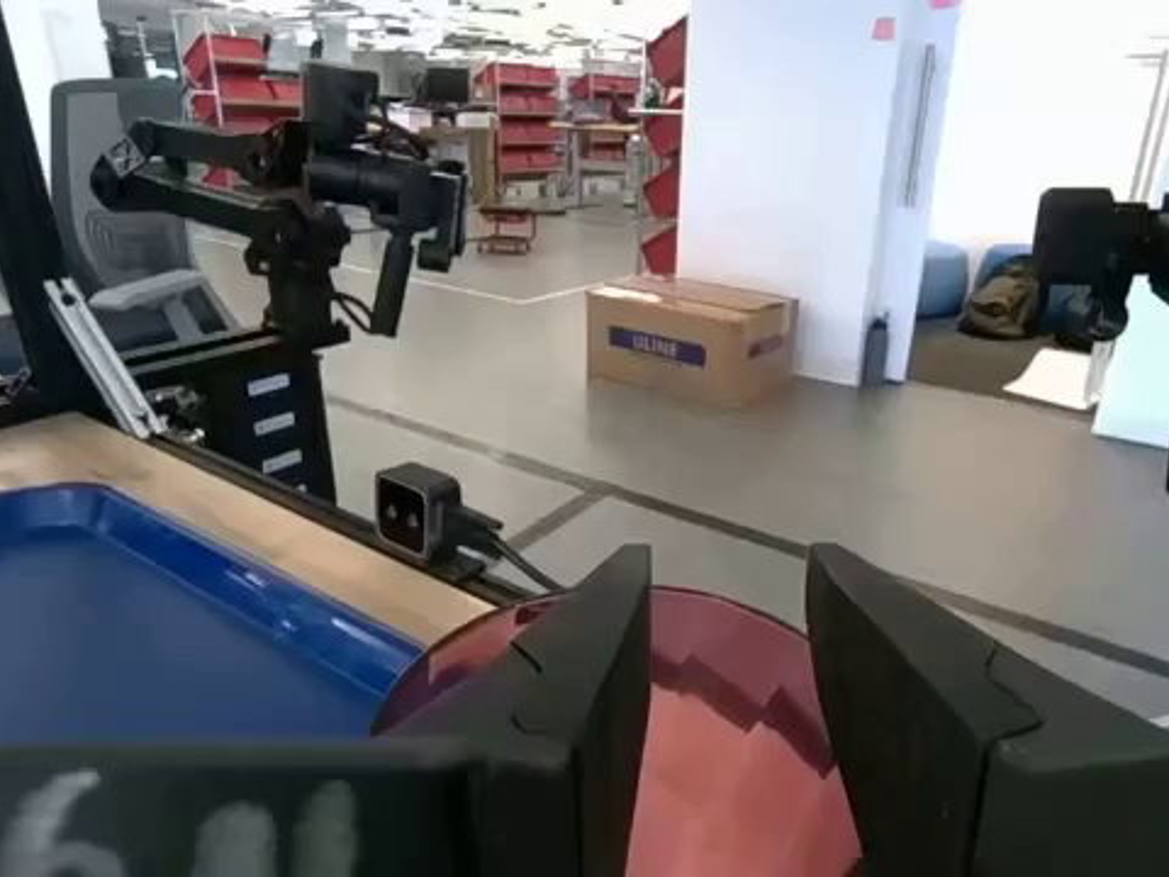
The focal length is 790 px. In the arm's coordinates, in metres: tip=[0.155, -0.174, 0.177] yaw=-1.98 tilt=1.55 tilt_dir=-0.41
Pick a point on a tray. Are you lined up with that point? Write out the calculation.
Tray: at (91, 629)
Where the gripper would land if it went straight down: below the image
Offset right in the image ≈ -0.310 m
Offset up in the image ≈ 0.252 m
Image right, in the arm's axes = (cos(yaw), sin(yaw)) = (cos(-1.98), sin(-1.98)) = (-0.398, -0.917)
Image up, in the arm's axes = (-sin(yaw), cos(yaw)) = (0.917, -0.398)
Move = offset right × image right + offset up × image up = -0.310 × (-0.398, -0.917) + 0.252 × (0.917, -0.398) = (0.354, 0.184) m
Goal = tip + move = (0.155, -0.174) + (0.354, 0.184) = (0.509, 0.010) m
Distance to move = √(0.354² + 0.184²) = 0.399 m
Lined up (within 0.02 m)? 0.399 ≥ 0.02, so no
